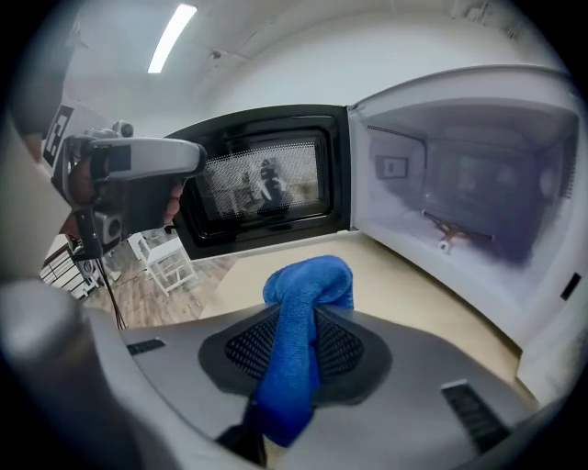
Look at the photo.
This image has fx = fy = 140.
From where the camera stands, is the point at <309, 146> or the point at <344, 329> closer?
point at <344, 329>

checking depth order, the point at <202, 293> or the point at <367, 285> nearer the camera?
point at <367, 285>

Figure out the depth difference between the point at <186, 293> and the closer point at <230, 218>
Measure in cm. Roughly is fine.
98

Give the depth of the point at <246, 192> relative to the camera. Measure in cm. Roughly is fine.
23

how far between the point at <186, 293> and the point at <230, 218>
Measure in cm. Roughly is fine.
160

